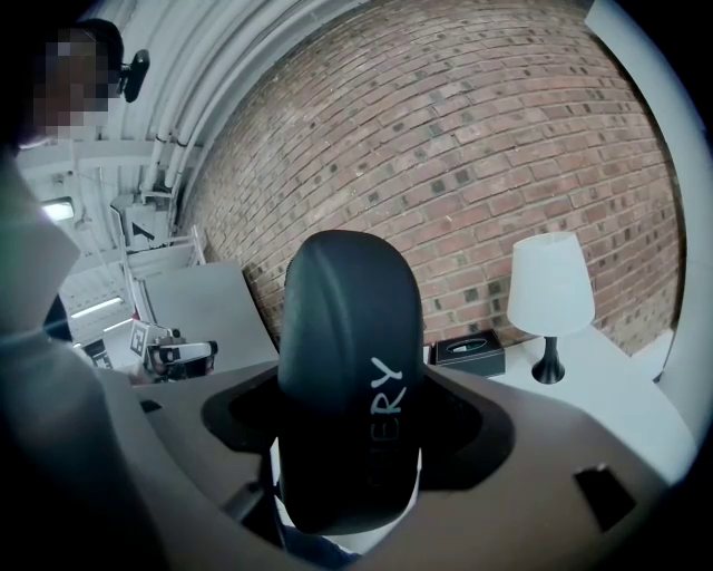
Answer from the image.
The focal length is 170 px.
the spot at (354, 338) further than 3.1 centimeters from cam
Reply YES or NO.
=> YES
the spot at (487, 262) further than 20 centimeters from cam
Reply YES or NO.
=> YES
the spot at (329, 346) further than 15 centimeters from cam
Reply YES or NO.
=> NO
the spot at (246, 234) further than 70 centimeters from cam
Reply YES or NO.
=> YES
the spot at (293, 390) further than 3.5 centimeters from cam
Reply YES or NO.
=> YES
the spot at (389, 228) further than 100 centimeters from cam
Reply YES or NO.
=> NO
